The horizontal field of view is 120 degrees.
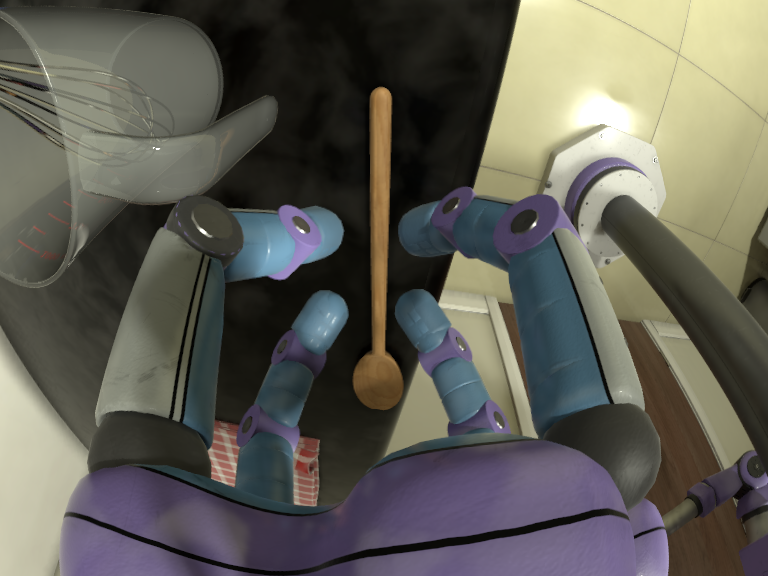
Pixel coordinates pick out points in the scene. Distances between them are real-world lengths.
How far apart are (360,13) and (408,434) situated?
869mm

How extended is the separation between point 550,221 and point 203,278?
83mm

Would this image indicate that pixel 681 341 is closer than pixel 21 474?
No

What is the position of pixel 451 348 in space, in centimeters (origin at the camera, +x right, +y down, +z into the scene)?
(3.1, 2.8, 16.6)

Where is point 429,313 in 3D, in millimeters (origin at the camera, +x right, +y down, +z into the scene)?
(22, 12, 172)

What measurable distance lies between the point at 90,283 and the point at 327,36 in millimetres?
323

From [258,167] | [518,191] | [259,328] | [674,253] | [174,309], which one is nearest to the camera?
[174,309]

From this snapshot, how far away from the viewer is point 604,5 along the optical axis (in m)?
0.716

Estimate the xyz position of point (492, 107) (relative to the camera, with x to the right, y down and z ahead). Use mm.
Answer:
(69, -114, 207)

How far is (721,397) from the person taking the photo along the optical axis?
108.1 cm

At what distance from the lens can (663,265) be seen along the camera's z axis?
0.710 metres

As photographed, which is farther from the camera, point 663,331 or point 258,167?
point 663,331

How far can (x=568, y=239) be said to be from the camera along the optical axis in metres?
0.079

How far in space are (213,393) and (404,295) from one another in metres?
0.124

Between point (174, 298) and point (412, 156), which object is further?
point (412, 156)

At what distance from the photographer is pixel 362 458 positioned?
459 millimetres

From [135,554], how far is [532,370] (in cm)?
7.2

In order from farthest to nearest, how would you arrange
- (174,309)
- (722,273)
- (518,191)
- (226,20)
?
(722,273) → (518,191) → (226,20) → (174,309)

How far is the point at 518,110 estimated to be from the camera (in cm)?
95.4

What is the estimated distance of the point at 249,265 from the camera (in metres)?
0.102

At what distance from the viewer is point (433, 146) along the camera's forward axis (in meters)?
0.218

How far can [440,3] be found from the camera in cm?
16.4

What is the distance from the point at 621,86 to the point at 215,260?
1274mm
